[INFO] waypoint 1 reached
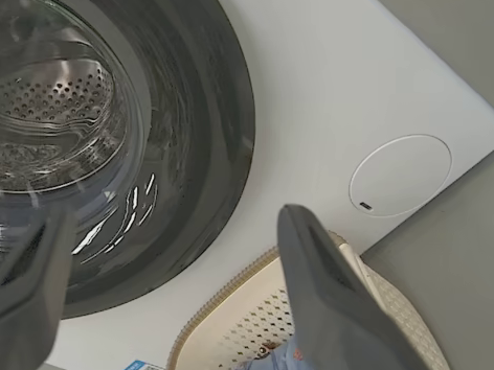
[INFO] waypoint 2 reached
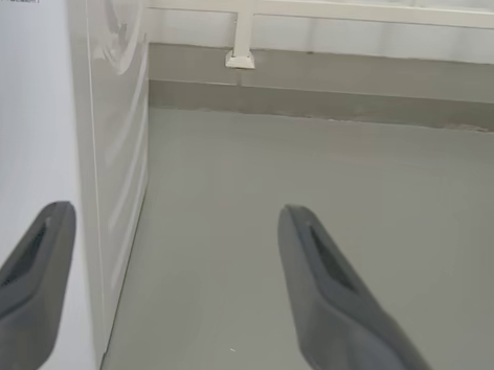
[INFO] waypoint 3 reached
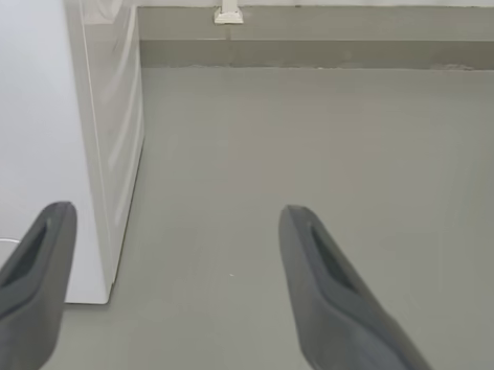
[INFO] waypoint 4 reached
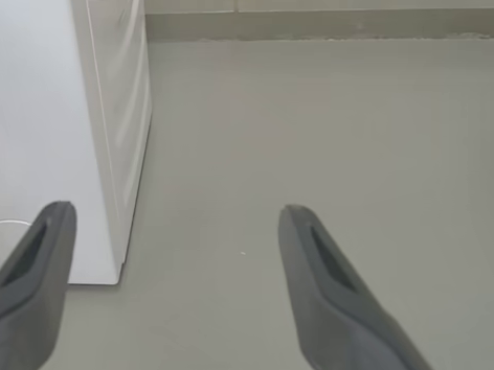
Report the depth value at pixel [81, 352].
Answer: 22.9 inches
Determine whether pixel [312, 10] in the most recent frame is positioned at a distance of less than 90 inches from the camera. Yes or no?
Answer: Yes
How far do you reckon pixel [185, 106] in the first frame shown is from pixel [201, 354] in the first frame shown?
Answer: 13.5 inches
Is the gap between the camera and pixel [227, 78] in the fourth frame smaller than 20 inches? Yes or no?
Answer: No
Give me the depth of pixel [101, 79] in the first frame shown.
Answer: 18.5 inches
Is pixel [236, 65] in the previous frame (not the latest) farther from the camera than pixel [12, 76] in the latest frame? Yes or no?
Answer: Yes
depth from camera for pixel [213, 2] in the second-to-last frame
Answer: 52.4 inches
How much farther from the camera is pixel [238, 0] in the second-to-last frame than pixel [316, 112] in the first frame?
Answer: 30.0 inches
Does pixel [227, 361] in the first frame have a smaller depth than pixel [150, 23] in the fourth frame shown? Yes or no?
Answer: Yes
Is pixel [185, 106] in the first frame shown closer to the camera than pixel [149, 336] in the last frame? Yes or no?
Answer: Yes
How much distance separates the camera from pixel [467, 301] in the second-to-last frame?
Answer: 28.3 inches
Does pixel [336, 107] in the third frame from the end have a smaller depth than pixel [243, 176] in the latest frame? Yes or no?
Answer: No
